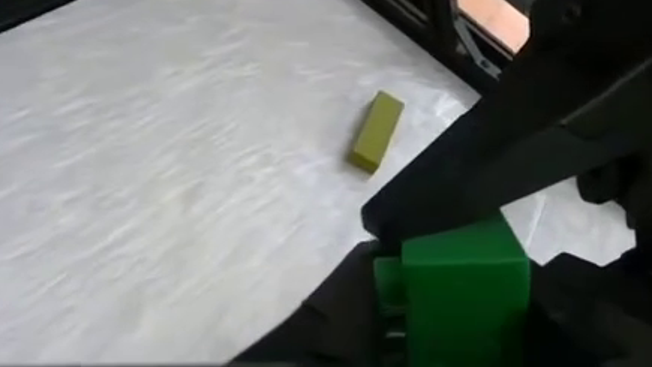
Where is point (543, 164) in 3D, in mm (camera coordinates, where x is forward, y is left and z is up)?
(87, -41, 4)

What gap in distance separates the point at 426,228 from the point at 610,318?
3.3cm

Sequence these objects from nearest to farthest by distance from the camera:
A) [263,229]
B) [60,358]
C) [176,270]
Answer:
1. [60,358]
2. [176,270]
3. [263,229]

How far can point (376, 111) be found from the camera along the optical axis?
1.278 feet

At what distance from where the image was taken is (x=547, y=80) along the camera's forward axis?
9.8 centimetres

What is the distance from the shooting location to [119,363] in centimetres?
26.2

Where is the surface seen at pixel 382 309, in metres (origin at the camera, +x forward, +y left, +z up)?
(0.083, -0.010, -0.022)

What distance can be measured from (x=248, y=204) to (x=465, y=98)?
9.84 inches

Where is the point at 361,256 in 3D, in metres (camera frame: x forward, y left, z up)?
(0.098, -0.007, -0.015)

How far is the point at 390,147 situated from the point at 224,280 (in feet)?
0.567

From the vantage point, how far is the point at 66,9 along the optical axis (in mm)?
356

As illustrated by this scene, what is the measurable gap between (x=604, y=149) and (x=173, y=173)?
274 millimetres

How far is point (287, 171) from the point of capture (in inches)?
13.70

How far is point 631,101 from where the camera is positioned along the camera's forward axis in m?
0.086

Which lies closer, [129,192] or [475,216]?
[475,216]

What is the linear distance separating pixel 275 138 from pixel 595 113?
287 millimetres

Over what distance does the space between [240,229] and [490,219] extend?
0.787 ft

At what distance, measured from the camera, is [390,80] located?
0.435 metres

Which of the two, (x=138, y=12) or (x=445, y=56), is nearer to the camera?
(x=138, y=12)

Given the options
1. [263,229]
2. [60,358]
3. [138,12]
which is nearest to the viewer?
[60,358]

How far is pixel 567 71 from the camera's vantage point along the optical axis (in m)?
0.098

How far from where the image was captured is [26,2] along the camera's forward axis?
0.347 meters

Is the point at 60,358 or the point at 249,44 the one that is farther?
the point at 249,44
